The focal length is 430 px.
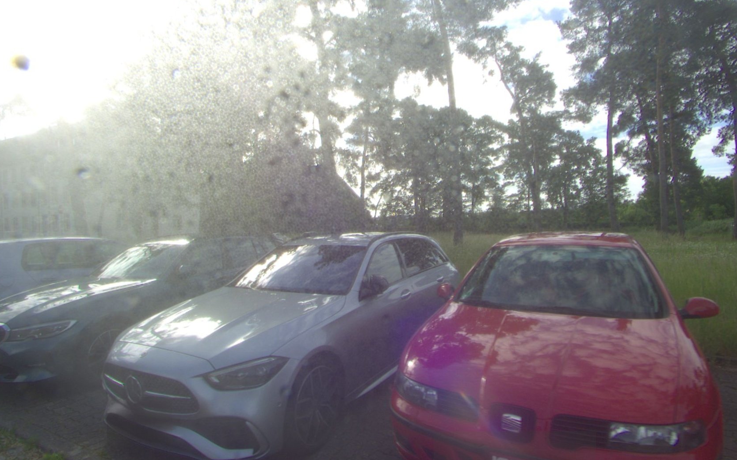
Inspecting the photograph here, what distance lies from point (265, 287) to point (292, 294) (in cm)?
41

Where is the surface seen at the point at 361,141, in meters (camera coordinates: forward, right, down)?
(12.36, -0.22, -2.41)

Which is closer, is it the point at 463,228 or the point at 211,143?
the point at 211,143

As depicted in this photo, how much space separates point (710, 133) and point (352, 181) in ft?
134

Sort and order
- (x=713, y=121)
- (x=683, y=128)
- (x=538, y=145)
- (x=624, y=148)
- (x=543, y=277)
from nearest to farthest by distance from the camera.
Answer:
(x=543, y=277)
(x=713, y=121)
(x=683, y=128)
(x=624, y=148)
(x=538, y=145)

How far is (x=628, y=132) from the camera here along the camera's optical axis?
151ft

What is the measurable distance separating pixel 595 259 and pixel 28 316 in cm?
508

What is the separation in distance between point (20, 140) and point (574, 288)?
91.7 ft

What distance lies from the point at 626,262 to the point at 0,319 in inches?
217

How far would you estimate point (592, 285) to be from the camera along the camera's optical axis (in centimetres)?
470

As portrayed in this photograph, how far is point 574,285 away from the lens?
4.70 m

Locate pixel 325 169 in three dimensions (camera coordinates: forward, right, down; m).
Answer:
(11.30, -1.13, -1.51)

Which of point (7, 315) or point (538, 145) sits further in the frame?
point (538, 145)

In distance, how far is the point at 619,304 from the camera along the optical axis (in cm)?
313

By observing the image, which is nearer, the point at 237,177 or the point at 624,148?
the point at 237,177

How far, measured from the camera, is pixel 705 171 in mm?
42778

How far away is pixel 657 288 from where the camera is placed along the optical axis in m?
3.16

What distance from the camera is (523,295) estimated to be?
426 centimetres

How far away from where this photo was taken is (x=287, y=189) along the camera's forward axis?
10.8 metres

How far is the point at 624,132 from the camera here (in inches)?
1824

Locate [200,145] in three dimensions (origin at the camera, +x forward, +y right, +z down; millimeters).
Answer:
(9735, -3841, -1848)

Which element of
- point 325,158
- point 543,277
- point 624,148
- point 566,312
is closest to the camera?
point 543,277

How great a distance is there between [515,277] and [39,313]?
496 cm
